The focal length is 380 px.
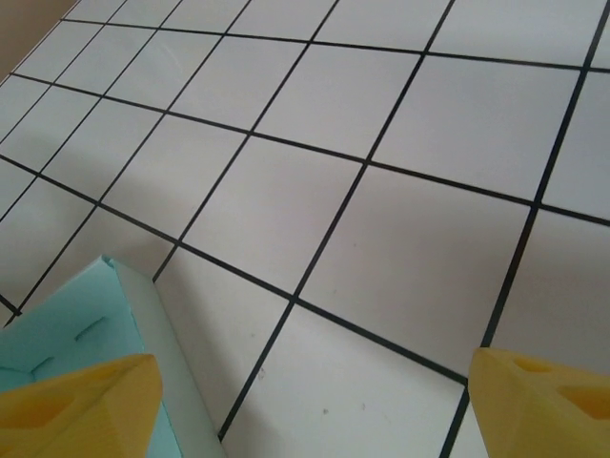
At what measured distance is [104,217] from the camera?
0.988ft

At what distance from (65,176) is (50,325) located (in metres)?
0.17

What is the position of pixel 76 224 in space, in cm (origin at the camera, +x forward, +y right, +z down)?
(30.7, -18.8, -0.7)

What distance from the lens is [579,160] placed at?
7.98 inches

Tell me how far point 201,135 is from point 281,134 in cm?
7.3

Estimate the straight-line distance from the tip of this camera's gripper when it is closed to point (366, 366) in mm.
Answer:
106

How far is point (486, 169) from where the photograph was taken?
0.713 ft

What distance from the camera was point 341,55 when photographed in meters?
0.30

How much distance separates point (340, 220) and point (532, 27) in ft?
0.61

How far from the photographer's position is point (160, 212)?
0.28m

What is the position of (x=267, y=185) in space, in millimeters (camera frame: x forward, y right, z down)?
(263, -26, -33)

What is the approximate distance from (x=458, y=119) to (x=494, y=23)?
8.9 cm

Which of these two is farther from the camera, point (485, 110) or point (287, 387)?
point (485, 110)

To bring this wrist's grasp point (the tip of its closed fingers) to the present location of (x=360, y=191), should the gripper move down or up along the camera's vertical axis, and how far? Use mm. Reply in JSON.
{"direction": "up", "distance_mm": 61}

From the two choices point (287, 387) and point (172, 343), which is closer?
point (287, 387)

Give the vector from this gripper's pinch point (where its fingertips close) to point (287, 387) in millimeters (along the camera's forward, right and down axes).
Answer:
(104, -11, 47)

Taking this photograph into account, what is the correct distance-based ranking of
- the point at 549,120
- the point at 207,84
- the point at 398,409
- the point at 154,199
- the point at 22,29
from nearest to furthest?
the point at 398,409, the point at 549,120, the point at 154,199, the point at 207,84, the point at 22,29

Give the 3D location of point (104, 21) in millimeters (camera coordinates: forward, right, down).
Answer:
(462, -248, -262)

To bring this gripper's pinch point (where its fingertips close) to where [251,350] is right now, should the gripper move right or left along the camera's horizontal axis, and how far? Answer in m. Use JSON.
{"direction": "left", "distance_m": 0.032}

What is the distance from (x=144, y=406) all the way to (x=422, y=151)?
208 mm

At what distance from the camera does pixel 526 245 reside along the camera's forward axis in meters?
0.19

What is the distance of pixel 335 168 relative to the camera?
0.823 feet

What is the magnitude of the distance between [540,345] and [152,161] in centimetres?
29.7

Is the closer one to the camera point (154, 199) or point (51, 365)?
point (51, 365)

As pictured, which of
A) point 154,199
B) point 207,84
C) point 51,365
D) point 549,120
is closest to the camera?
point 549,120

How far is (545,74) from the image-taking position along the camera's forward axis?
0.763 ft

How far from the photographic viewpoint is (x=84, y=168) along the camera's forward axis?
339mm
